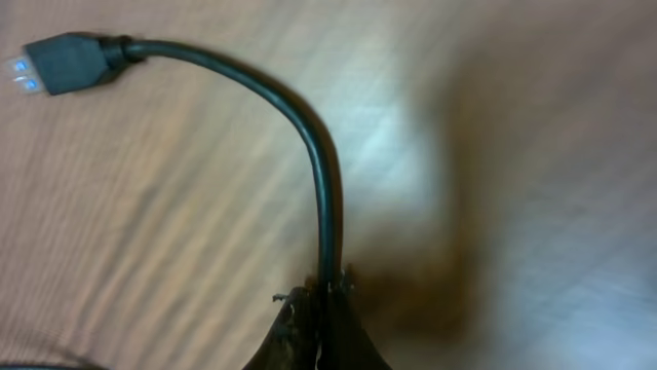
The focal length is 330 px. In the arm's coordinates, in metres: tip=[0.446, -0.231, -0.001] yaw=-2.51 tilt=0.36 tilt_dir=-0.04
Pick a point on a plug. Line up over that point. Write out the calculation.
Plug: pixel (72, 62)
Spot straight below the gripper: (328, 299)
Error right in the image ~ -0.083 m
Error up in the image ~ 0.069 m
Image right, in the arm's axes = (cos(yaw), sin(yaw)) = (cos(-2.51), sin(-2.51)) = (-0.807, -0.590)
Image up, in the arm's axes = (-sin(yaw), cos(yaw)) = (0.590, -0.807)
Move = error right * image right + error up * image up = -0.083 * (-0.807, -0.590) + 0.069 * (0.590, -0.807) = (0.108, -0.007) m
Target = tip + move = (0.446, -0.231) + (0.108, -0.007) = (0.554, -0.238) m
Length of the move = sqrt(0.108**2 + (-0.007)**2) = 0.108 m
Lined up to begin with (within 0.02 m)? 0.108 >= 0.02, so no
